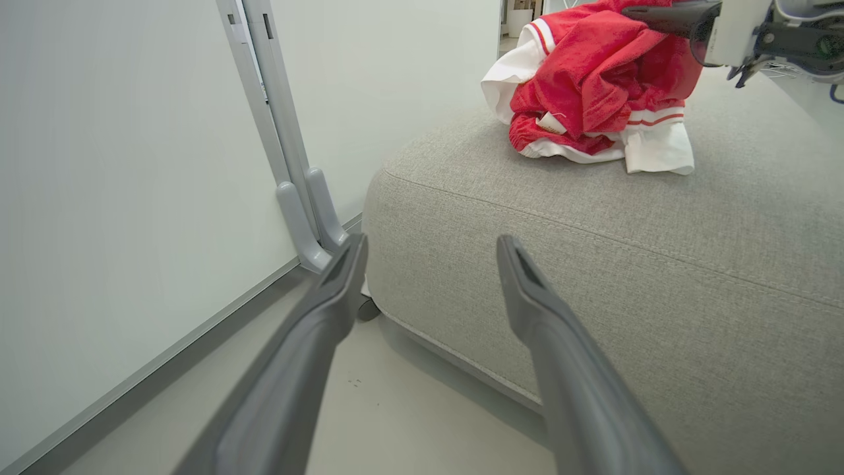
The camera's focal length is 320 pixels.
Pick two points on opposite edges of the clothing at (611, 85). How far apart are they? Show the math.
Real span ≈ 19.4 cm
Edges: (481, 82), (694, 87)
Apparent span = √((694 - 481)² + (87 - 82)²) = 213 px
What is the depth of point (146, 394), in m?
0.502
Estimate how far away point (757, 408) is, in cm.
22.3
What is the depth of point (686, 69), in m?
0.265
